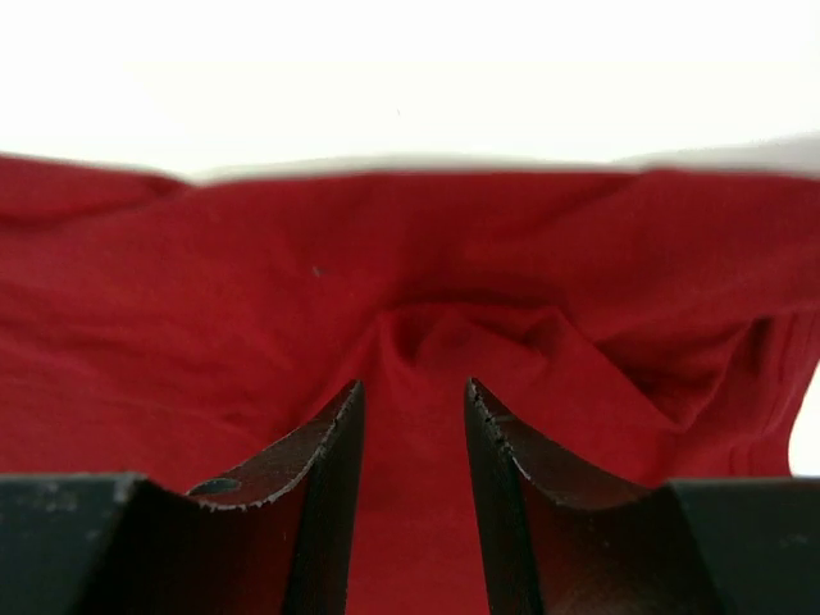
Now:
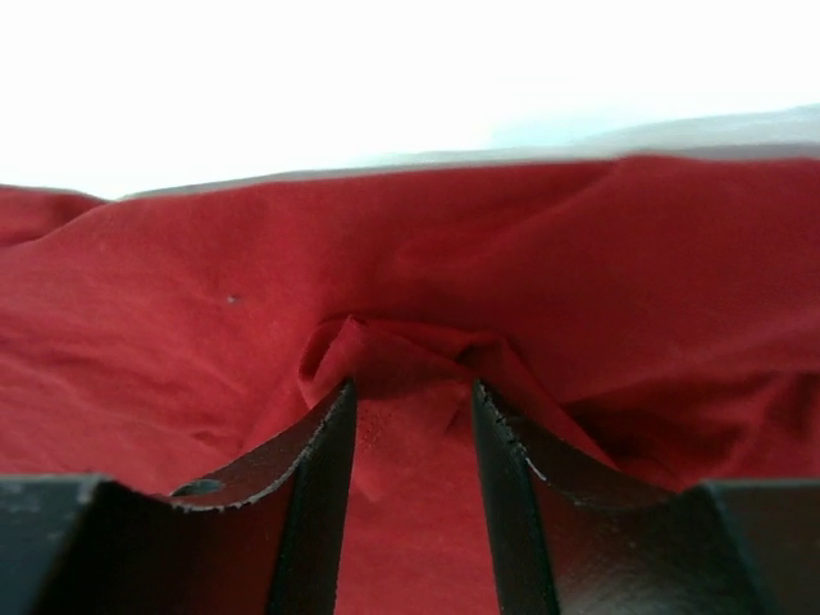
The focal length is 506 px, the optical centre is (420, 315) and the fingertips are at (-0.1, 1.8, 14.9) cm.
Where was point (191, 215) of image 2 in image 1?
[288, 199]
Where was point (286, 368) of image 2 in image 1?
[352, 341]
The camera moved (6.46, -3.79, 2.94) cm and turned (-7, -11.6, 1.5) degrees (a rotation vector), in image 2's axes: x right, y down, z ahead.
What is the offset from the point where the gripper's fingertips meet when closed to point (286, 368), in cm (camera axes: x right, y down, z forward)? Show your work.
In image 1: (352, 341)
Lens distortion: small
With the camera's turn undone = (352, 341) rotated by (7, 11.6, -1.5) degrees = (455, 279)
Disparity in x = 455 - 286 = 169 px
Pixels from centre = 455 - 420 = 35 px
Depth = (focal length * move right - pixels from centre * move ahead) / disparity = (506 * 6.46 - 35 * 2.94) / 169 = (3268.76 - 102.9) / 169 = 3165.86 / 169 = 18.7 cm
Right of the camera = (x - centre x) * depth / focal length = (286 - 420) * 18.7 / 506 = -5.0 cm
Down from the camera = (y - centre y) * depth / focal length = (368 - 315) * 18.7 / 506 = 2.0 cm
Offset = (right, down, depth) - fingertips = (-5.0, 2.0, 18.7) - (-0.1, 1.8, 14.9) = (-4.9, 0.2, 3.8) cm
Is that point where the fingertips would close? no
